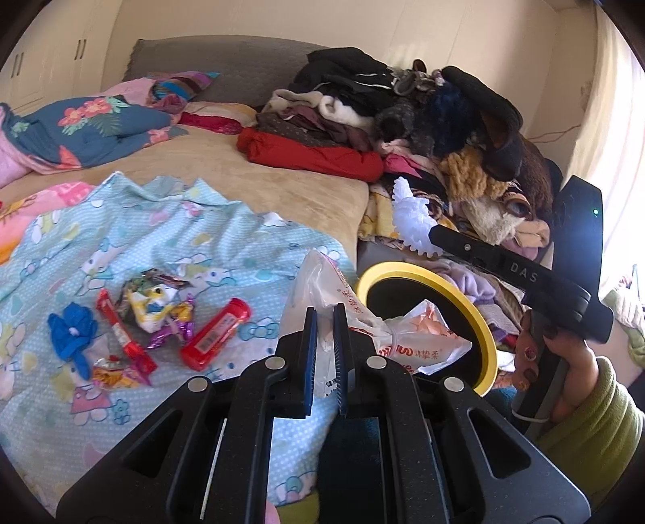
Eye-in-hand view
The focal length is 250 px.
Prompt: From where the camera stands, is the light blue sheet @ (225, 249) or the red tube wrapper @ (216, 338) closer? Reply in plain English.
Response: The red tube wrapper is in front.

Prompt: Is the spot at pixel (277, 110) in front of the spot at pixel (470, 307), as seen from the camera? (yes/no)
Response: no

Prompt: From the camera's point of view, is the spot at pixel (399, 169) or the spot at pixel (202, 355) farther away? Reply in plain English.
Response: It's the spot at pixel (399, 169).

